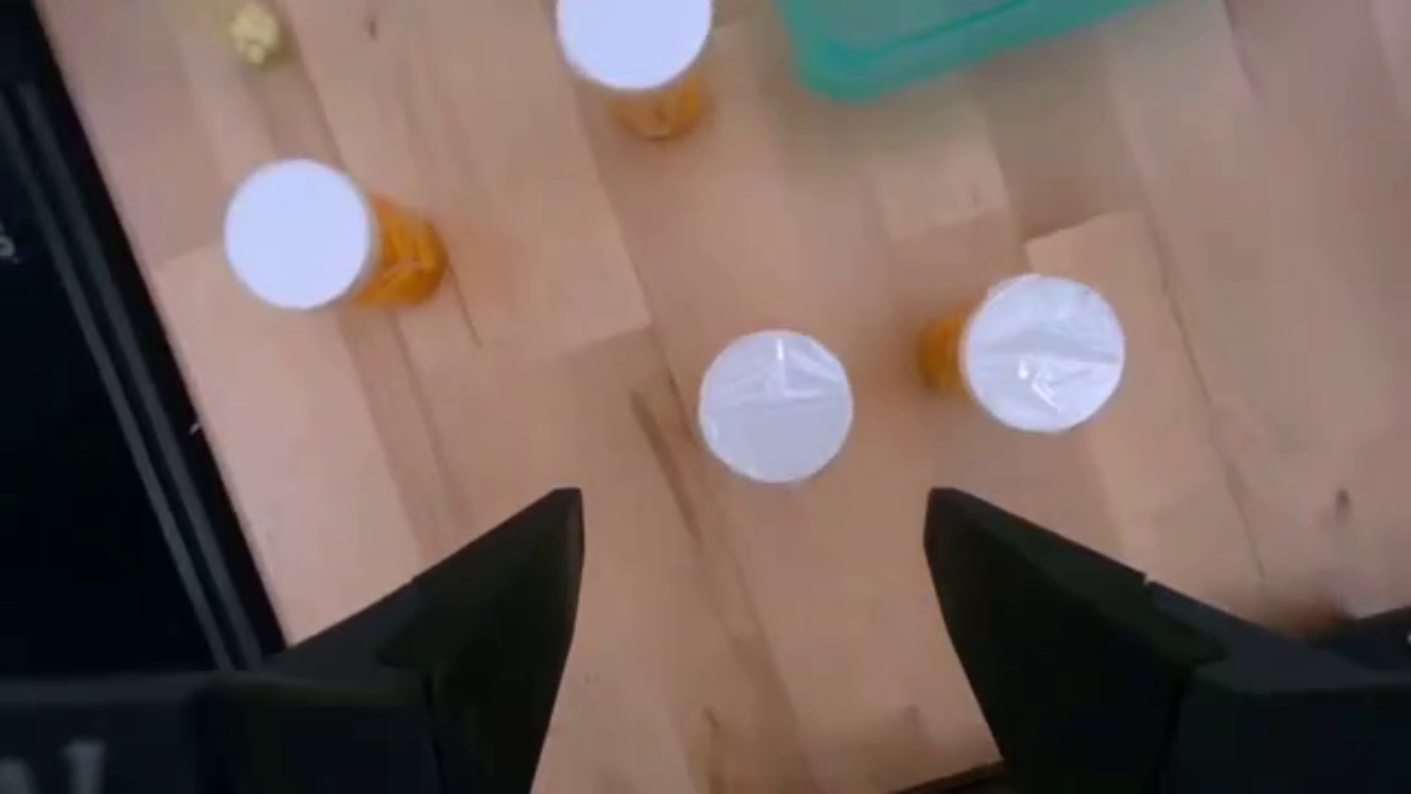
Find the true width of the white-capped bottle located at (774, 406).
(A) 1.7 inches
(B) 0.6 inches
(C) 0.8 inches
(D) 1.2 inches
(A)
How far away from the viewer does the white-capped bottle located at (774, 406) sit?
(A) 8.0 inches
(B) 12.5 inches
(A)
